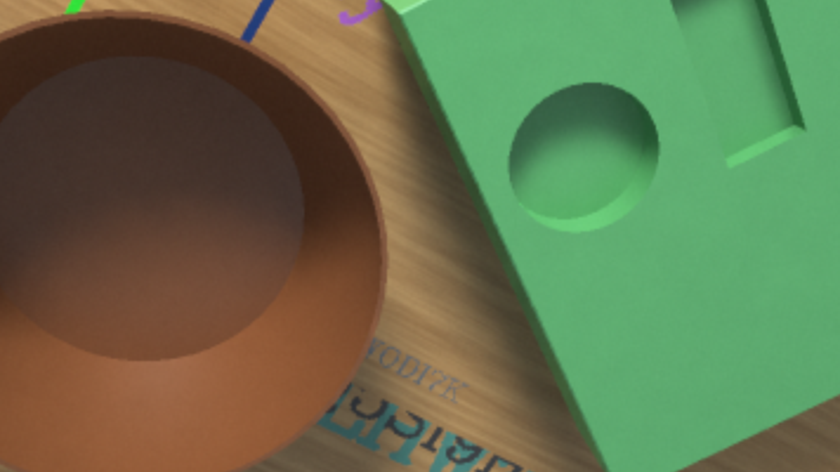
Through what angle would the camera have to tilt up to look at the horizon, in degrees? 67
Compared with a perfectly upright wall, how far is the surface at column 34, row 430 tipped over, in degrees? 19
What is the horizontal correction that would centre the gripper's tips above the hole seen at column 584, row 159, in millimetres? 68
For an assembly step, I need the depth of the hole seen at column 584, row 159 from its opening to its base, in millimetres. 8
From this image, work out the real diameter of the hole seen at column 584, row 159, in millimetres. 33
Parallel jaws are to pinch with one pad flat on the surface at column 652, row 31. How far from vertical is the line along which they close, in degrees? 0
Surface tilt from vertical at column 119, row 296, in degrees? 90
